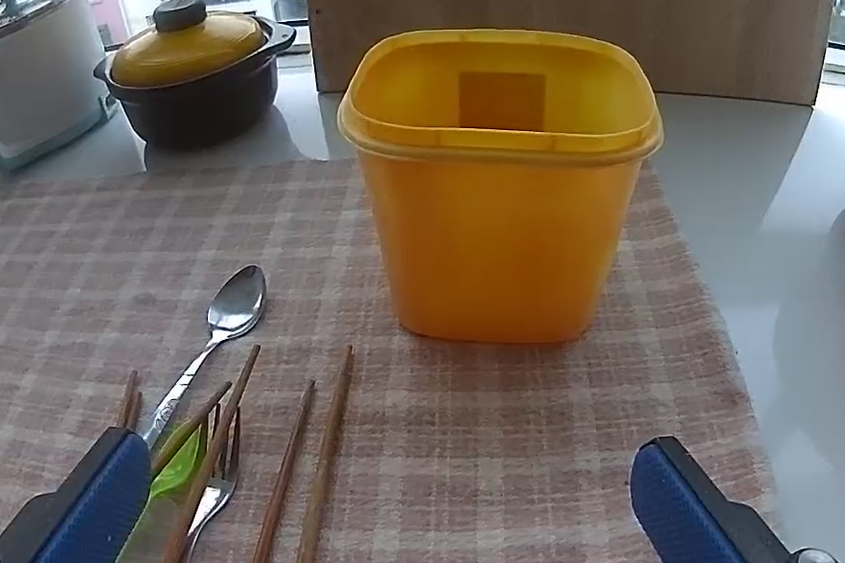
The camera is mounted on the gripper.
> quick one: in the image, would the pink checked cloth seen at (477, 506) go down or up to get to the yellow tub seen at (500, 210)? Return JSON.
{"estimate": "up"}
> i want the fork seen at (189, 544) where the yellow tub seen at (500, 210) is. how far left/right, up/down and forward/back in camera terms? Give it in cm. Positive means right and up and forward. Return JSON.
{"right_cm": 14.4, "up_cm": 15.9, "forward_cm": -0.1}
> Given a maximum jaw aperture of 8 cm, is the yellow tub seen at (500, 210) too wide to be grasped between the jaws? Return JSON.
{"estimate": true}
